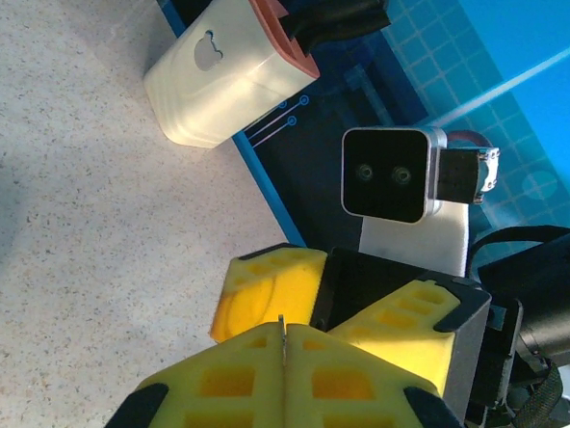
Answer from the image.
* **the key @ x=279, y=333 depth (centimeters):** 8
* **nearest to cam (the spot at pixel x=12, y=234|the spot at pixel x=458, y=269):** spot at pixel x=458, y=269
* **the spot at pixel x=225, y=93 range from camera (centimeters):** 47
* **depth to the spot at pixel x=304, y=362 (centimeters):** 7
